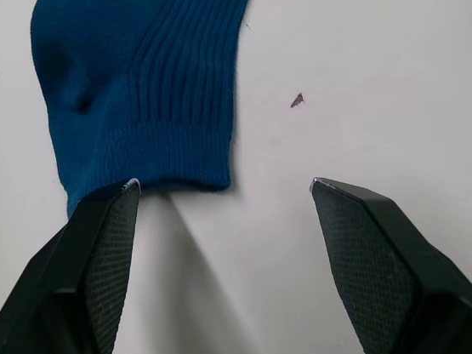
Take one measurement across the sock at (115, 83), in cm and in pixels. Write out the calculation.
Physical span ≈ 8.4 cm
Edges: (40, 83), (234, 83)
Apparent span = 234 - 40 = 194 px
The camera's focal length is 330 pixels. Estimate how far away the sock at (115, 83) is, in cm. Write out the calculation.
Depth = focal length * physical span / apparent span = 330 * 8.4 / 194 = 14.3 cm
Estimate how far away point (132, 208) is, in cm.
9.6
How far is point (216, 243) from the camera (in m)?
0.116
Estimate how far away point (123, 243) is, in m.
0.084
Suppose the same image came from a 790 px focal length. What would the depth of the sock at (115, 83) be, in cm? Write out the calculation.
Depth = focal length * physical span / apparent span = 790 * 8.4 / 194 = 34.2 cm
